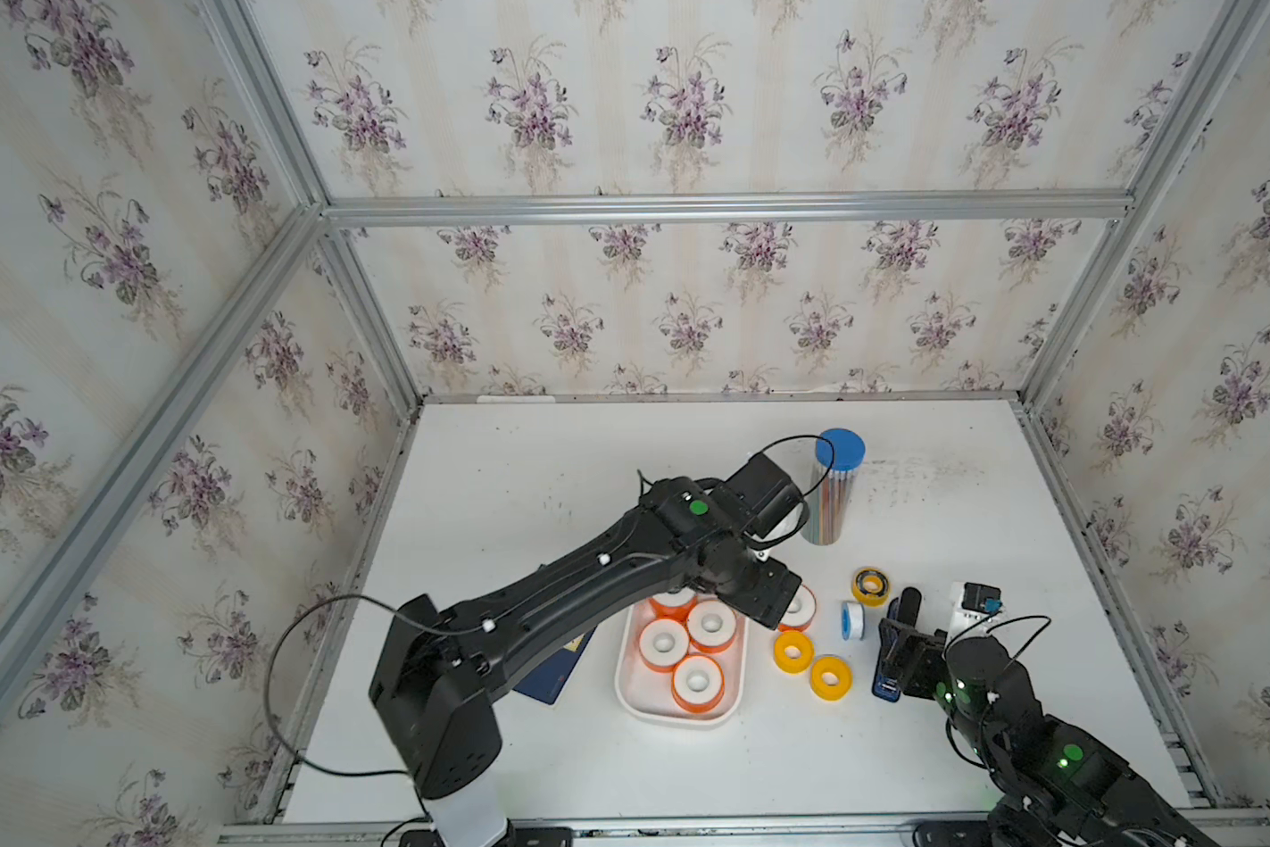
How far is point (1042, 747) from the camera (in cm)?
60.3
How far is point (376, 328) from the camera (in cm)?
111.2
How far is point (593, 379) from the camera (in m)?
1.244
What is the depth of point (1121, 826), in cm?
53.7
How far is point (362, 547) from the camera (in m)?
1.078
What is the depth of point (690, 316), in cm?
115.0
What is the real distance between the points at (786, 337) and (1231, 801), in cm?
90.8
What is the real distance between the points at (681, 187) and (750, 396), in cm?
43.3
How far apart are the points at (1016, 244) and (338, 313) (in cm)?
110.1
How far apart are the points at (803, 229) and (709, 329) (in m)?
0.237
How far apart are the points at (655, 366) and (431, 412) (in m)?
0.438
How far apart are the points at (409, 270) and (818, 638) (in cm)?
86.4
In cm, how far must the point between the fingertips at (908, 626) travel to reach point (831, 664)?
12.9
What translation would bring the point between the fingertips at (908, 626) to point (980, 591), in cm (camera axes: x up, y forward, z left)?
6.9, -11.7, -4.1
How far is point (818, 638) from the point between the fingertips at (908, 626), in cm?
14.5
